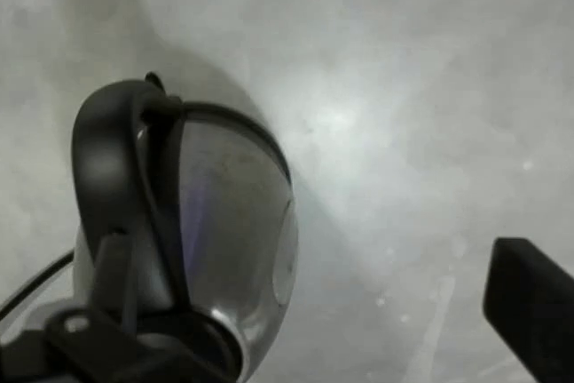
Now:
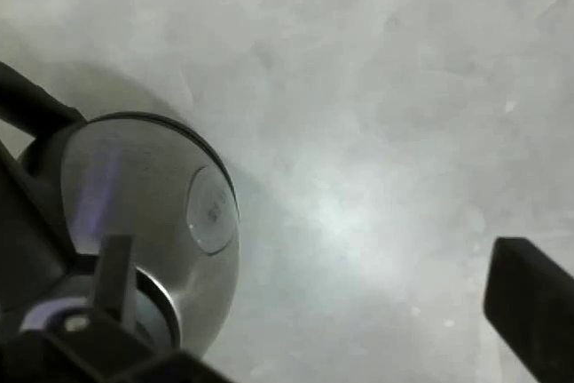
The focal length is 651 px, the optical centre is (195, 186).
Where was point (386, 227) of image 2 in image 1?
[380, 232]
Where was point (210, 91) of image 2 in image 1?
[267, 76]
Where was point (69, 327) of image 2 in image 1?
on the gripper
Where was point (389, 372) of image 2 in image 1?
[339, 341]
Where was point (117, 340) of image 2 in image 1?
on the gripper
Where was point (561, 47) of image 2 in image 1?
out of view
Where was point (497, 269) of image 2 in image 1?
on the gripper
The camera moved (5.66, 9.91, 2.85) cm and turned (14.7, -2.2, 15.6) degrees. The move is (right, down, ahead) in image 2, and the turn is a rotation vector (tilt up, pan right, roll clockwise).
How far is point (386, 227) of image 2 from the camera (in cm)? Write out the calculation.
In image 1: (380, 232)
Lens distortion: small
Corrected for the turn = (380, 232) rotated by (-14.7, 2.2, -15.6) degrees = (445, 347)
Shift in y = 347 − 227 = 120 px
Pixels from centre = 347 − 186 = 161 px
Depth = (focal length × move down − pixels from centre × move ahead) / shift = (651 × 9.91 − 161 × 2.85) / 120 = (6451.41 − 458.85) / 120 = 5992.56 / 120 = 49.9 cm
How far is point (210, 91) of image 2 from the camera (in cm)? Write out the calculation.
In image 1: (267, 76)
Lens distortion: small
Corrected for the turn = (267, 76) rotated by (-14.7, 2.2, -15.6) degrees = (282, 224)
Shift in y = 224 − 91 = 133 px
Pixels from centre = 224 − 186 = 38 px
Depth = (focal length × move down − pixels from centre × move ahead) / shift = (651 × 9.91 − 38 × 2.85) / 133 = (6451.41 − 108.3) / 133 = 6343.11 / 133 = 47.7 cm
